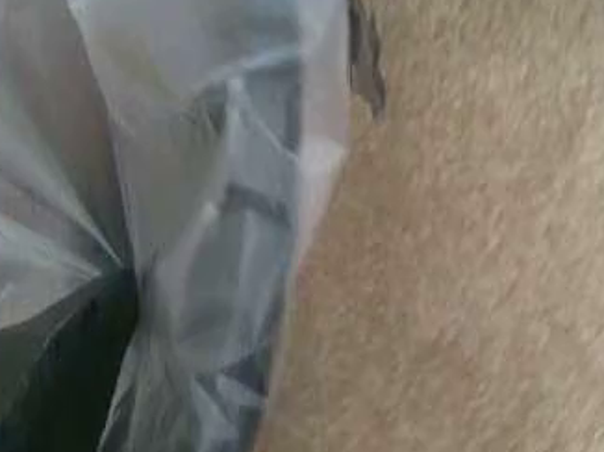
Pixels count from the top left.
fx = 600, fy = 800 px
How far away from the viewer does point x=380, y=265 sit, in inches? No need to be exact.
Answer:
~14 in
quick q: point x=330, y=302 under 6 in from the cam? Reply YES or NO.
Answer:
NO
Camera distance of point x=351, y=247, in inches? No need to be exact.
Answer:
~14 in
